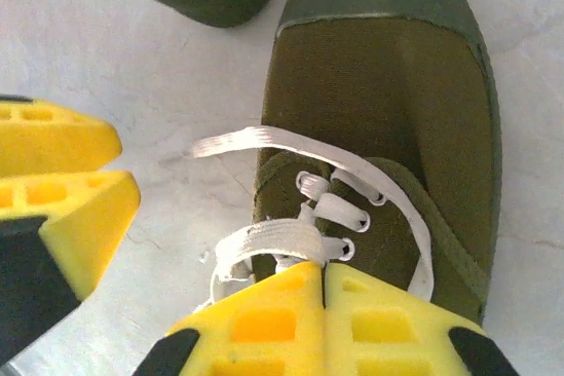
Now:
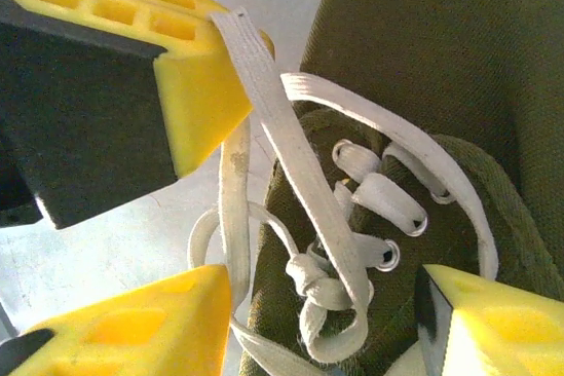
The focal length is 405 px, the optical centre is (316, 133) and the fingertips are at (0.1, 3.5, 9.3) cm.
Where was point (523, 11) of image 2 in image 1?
[409, 64]
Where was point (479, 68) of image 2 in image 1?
[387, 105]
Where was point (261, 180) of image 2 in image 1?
[246, 210]
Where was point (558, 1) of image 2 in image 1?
[429, 55]
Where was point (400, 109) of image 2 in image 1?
[339, 141]
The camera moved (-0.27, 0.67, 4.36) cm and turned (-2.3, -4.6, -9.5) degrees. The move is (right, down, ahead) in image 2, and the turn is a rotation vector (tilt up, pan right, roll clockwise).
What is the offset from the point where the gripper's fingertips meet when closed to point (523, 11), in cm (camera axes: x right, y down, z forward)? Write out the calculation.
Same point in image 1: (409, 64)
Lens distortion: small
Corrected for the turn = (409, 64) rotated by (2.3, 4.6, 9.5) degrees = (457, 65)
Disparity in x = 457 - 523 = -66 px
Pixels from centre = 457 - 316 = 141 px
Depth = (focal length × move right - pixels from centre × move ahead) / disparity = (405 × (-0.27) - 141 × 4.36) / (-66) = (-109.35 - 614.76) / (-66) = -724.11 / (-66) = 11.0 cm
Right of the camera = (x - centre x) × depth / focal length = (523 - 316) × 11.0 / 405 = 5.6 cm
Down from the camera = (y - centre y) × depth / focal length = (11 - 133) × 11.0 / 405 = -3.3 cm
Offset = (right, down, depth) - fingertips = (5.6, -3.3, 11.0) - (0.1, 3.5, 9.3) = (5.5, -6.8, 1.7) cm
If I closed now, would that point be between the fingertips? no
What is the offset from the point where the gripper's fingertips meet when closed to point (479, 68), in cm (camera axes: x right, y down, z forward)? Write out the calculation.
Same point in image 1: (387, 105)
Lens distortion: small
Corrected for the turn = (387, 105) rotated by (2.3, 4.6, 9.5) degrees = (426, 103)
Disparity in x = 426 - 479 = -53 px
Pixels from centre = 426 - 316 = 110 px
Depth = (focal length × move right - pixels from centre × move ahead) / disparity = (405 × (-0.27) - 110 × 4.36) / (-53) = (-109.35 - 479.6) / (-53) = -588.95 / (-53) = 11.1 cm
Right of the camera = (x - centre x) × depth / focal length = (479 - 316) × 11.1 / 405 = 4.5 cm
Down from the camera = (y - centre y) × depth / focal length = (68 - 133) × 11.1 / 405 = -1.8 cm
Offset = (right, down, depth) - fingertips = (4.5, -1.8, 11.1) - (0.1, 3.5, 9.3) = (4.4, -5.3, 1.8) cm
If I closed now, would that point be between the fingertips? no
